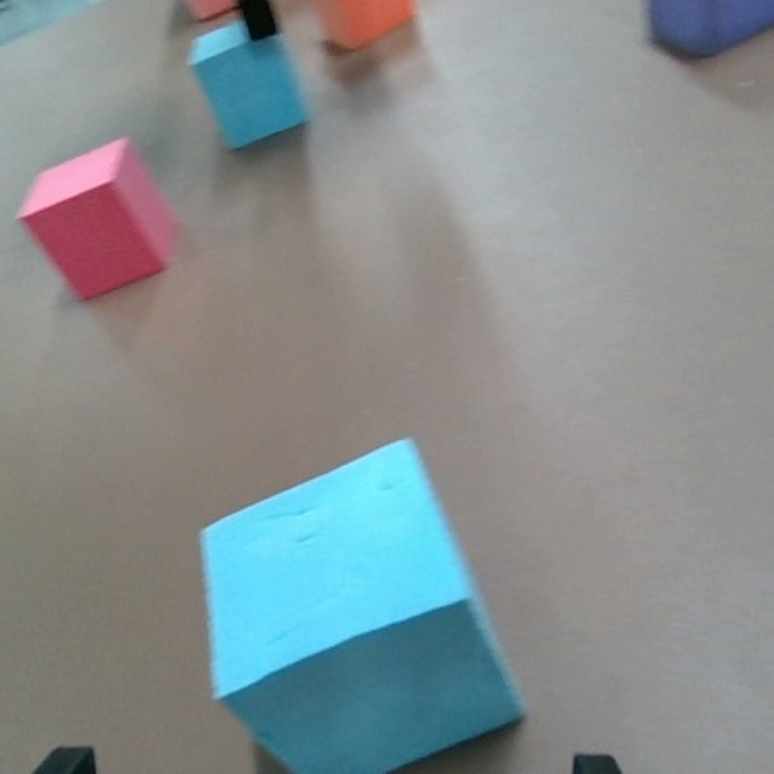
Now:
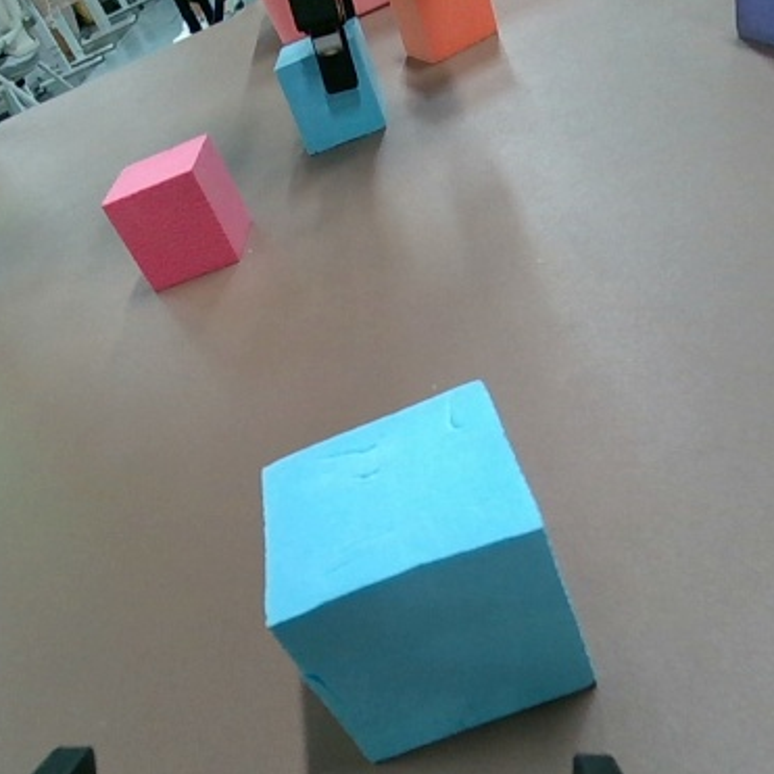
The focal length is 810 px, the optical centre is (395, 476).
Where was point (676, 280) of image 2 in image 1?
[593, 302]
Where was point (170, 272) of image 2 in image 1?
[95, 281]
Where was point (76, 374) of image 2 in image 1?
[5, 392]
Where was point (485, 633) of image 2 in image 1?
[420, 685]
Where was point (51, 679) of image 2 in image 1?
[5, 721]
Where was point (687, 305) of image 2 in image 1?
[603, 329]
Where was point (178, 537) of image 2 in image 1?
[122, 571]
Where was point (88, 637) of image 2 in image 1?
[40, 677]
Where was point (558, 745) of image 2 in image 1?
out of view
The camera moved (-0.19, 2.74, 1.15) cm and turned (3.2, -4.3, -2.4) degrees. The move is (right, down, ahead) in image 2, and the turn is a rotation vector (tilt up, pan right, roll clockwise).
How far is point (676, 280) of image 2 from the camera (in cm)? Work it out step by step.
In image 1: (593, 302)
Lens distortion: small
With the camera's turn undone = (593, 302) rotated by (-3.2, 4.3, 2.4) degrees = (663, 355)
Disparity in y = 355 - 280 = 75 px
Pixels from centre = 355 - 476 = -121 px
Depth = (focal length * move down - pixels from centre * move ahead) / disparity = (810 * 2.74 - (-121) * 1.15) / 75 = (2219.4 - (-139.15)) / 75 = 2358.55 / 75 = 31.4 cm
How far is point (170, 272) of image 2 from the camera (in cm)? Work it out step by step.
In image 1: (95, 281)
Lens distortion: small
With the camera's turn undone = (95, 281) rotated by (-3.2, 4.3, 2.4) degrees = (173, 322)
Disparity in y = 322 - 272 = 50 px
Pixels from centre = 322 - 476 = -154 px
Depth = (focal length * move down - pixels from centre * move ahead) / disparity = (810 * 2.74 - (-154) * 1.15) / 50 = (2219.4 - (-177.1)) / 50 = 2396.5 / 50 = 47.9 cm
